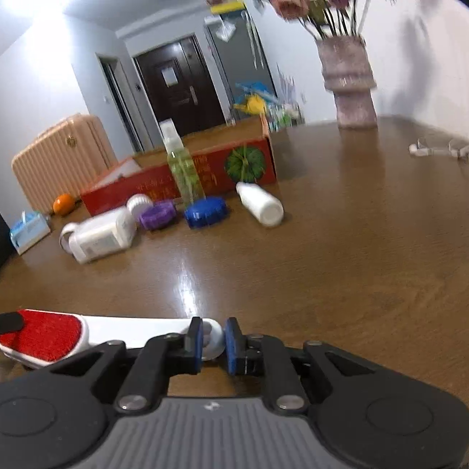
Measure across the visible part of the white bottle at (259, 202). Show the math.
True size ≈ 3.0 cm
Edge pixels: (249, 212), (269, 193)
Apparent size = √((269 - 249)² + (212 - 193)²) = 28 px
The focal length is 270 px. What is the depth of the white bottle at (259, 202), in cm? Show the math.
Distance from the camera = focal length × true size / apparent size = 270 × 3.0 / 28 = 28.9 cm
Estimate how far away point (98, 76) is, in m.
2.657
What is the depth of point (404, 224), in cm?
21.1
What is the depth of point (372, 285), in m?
0.172
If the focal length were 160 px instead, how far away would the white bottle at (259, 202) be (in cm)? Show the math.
Distance from the camera = focal length × true size / apparent size = 160 × 3.0 / 28 = 17.1 cm
